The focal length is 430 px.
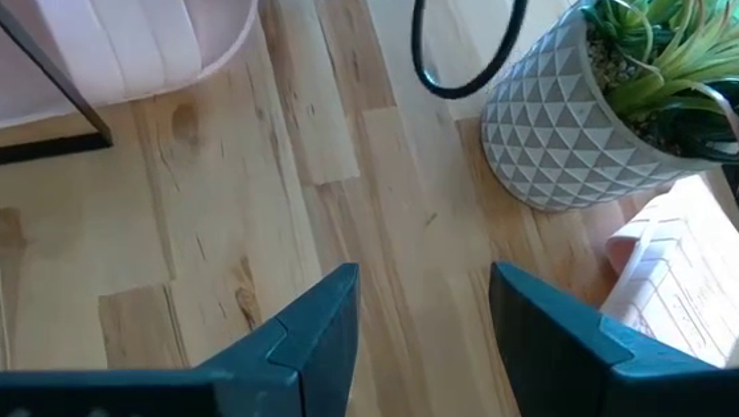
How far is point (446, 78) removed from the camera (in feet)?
1.161

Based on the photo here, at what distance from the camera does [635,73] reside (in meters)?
0.226

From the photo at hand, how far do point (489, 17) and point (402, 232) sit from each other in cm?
21.8

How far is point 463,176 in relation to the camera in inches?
13.24

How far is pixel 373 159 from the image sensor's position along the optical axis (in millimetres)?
322

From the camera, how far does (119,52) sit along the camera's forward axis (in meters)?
0.244

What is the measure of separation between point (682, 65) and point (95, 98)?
1.056 ft

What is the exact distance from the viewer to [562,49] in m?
0.244

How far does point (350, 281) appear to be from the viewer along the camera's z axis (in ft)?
0.303

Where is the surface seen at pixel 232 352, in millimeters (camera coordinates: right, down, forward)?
(-20, 21, 63)

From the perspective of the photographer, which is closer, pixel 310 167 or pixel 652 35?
pixel 652 35

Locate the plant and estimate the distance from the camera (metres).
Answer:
[673, 46], 0.206 metres

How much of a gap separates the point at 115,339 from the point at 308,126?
0.182 m

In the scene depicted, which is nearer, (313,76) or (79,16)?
(79,16)

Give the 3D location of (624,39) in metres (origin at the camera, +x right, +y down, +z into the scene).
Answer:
(0.145, -0.096, 0.233)

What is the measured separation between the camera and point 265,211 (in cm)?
29.5

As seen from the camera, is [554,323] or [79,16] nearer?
[554,323]

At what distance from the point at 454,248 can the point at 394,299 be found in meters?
0.061
